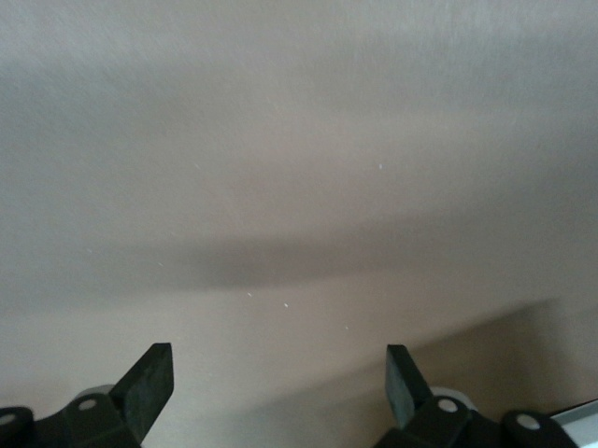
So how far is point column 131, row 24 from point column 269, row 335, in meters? 0.200m
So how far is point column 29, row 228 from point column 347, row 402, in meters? 0.253m
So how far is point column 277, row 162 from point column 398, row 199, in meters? 0.075m
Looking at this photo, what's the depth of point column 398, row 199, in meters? 0.214m
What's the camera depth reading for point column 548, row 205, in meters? 0.222m
